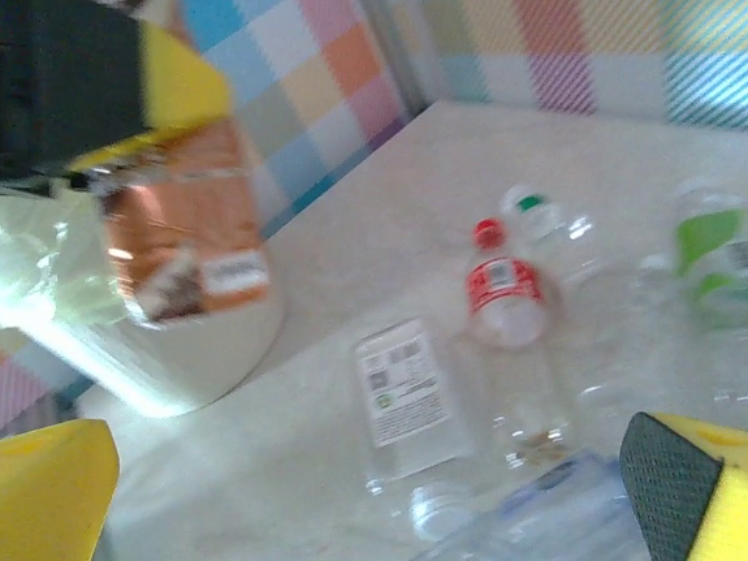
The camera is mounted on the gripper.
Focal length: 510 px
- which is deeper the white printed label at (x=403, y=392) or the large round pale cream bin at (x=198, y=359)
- The farther one is the large round pale cream bin.
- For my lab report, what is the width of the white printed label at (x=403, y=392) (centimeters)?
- About 5.7 centimeters, judging by the image.
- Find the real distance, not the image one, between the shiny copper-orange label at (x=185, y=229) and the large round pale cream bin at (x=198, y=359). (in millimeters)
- 341 millimeters
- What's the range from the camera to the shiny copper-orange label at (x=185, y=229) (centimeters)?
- Somewhere near 19.2 centimeters.
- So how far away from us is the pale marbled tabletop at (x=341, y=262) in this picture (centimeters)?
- The depth is 63.6 centimeters.
